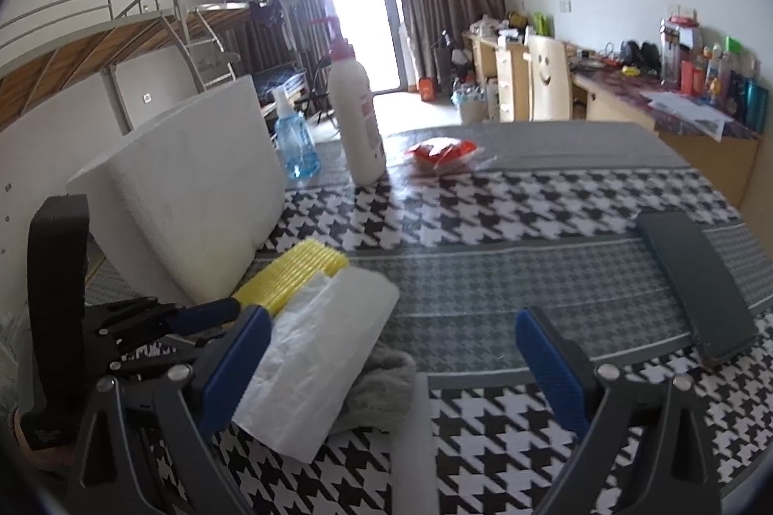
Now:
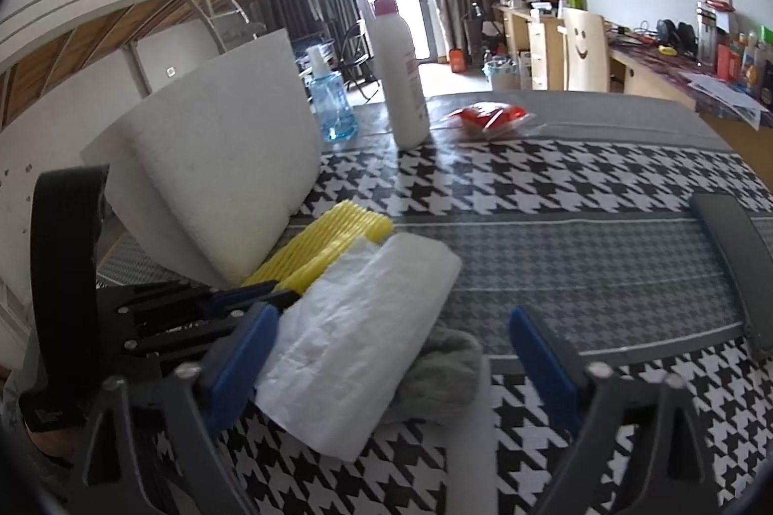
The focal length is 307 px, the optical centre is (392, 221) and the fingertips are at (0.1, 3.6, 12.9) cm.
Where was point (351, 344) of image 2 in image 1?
[302, 361]
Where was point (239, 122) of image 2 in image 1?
[208, 167]
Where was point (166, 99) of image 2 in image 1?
[145, 145]
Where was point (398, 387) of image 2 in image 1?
[346, 399]
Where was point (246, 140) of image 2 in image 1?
[215, 183]
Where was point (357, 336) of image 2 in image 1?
[307, 355]
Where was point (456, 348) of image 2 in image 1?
[395, 366]
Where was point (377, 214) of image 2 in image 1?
[333, 249]
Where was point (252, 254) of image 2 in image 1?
[223, 285]
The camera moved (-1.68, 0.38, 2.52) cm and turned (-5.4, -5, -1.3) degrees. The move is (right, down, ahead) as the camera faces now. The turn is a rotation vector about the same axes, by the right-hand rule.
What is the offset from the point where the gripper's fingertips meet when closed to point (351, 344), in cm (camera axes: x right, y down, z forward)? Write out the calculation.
In image 1: (302, 361)
Lens distortion: too large to triangulate
Depth by eye ~ 12.0 cm
Right of the camera ~ -1.7 cm
Down from the camera ~ 5.1 cm
From the fingertips = (right, down, depth) - fingertips = (-1.7, 5.1, 12.0) - (0.1, 3.6, 12.9) = (-1.8, 1.5, -0.9) cm
Is that point where the fingertips would close? maybe
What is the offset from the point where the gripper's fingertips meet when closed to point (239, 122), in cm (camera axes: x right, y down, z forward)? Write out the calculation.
In image 1: (208, 167)
Lens distortion: too large to triangulate
Depth by eye ~ 19.9 cm
Right of the camera ~ -11.4 cm
Down from the camera ~ -7.4 cm
From the fingertips = (right, down, depth) - fingertips = (-11.4, -7.4, 19.9) - (0.1, 3.6, 12.9) = (-11.5, -11.0, 7.0) cm
Is that point where the fingertips would close? no
